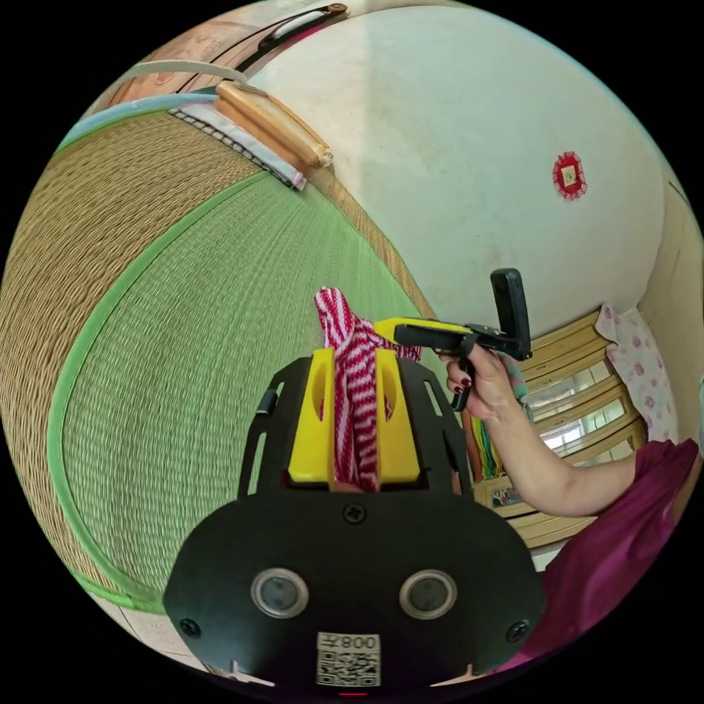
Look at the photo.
Input: How far are point 269,529 and point 196,260 from each other, in inches?
Output: 11.0 inches
Input: what depth is point 269,529 at
Measure in inches.
Output: 1.6 inches
Input: From the camera, how far is point 400,456, in inches?
Output: 2.7 inches
Input: how far away is point 411,259 from point 455,217
Measure in inches.
Output: 15.0 inches
Input: Are the camera and point 479,241 separated by more than 18 inches? Answer yes or no.
Output: yes
Input: What's the distance from my viewpoint to point 196,260, in inches?
Output: 7.6 inches
Input: Can you tell how much farther the camera is from point 411,259 than from point 455,217, in inches?
Output: 10.8 inches
Input: Work out how far point 388,192 is from the camera's viewpoint. Measure in inches.
Output: 33.9 inches
